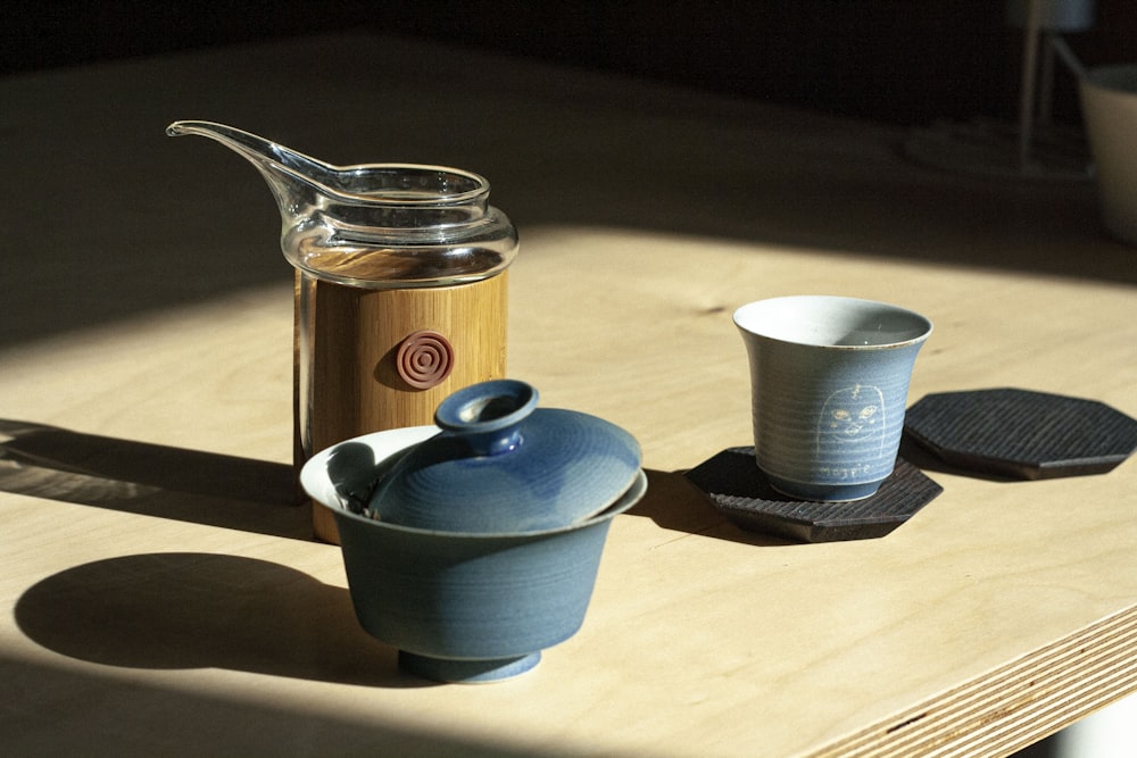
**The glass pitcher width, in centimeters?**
roughly 8.7 cm

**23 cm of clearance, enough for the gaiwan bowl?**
yes

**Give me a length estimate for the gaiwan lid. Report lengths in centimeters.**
roughly 7.8 cm

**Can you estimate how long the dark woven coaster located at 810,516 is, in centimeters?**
roughly 8.5 cm

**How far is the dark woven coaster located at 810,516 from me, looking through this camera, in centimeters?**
roughly 77.5 cm

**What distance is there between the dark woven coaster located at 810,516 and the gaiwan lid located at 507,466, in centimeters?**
roughly 15.7 cm

